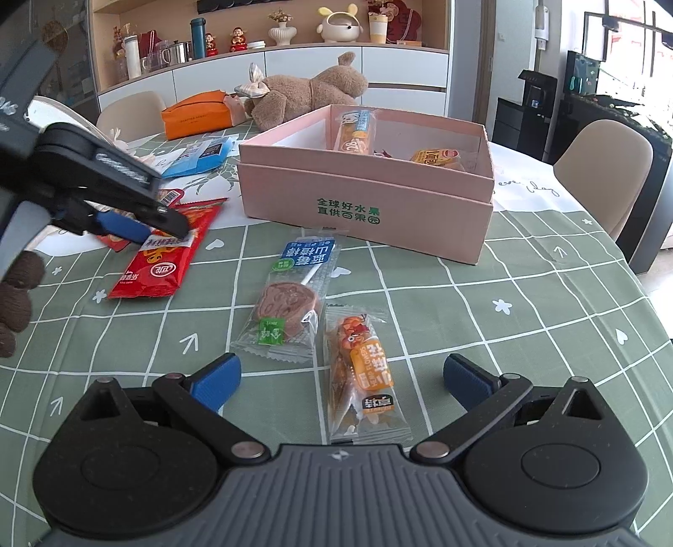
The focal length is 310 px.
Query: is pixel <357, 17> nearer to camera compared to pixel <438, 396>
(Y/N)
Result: N
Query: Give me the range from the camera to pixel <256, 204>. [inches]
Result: 10.0 inches
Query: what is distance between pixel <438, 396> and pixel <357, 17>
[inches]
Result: 65.0 inches
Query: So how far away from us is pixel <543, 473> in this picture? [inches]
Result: 1.6 inches
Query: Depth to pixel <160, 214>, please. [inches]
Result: 6.9 inches
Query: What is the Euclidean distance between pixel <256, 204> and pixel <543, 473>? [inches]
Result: 10.3 inches
